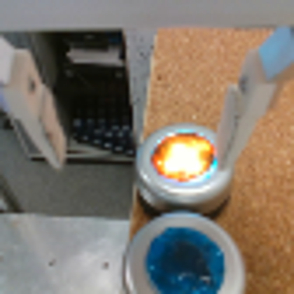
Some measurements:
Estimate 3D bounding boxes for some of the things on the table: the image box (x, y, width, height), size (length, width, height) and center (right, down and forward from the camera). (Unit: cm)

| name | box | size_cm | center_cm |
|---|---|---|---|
| silver metal can | [136, 122, 98, 92] | [6.4, 6.3, 4.1] | [2.3, 2.2, 26.4] |

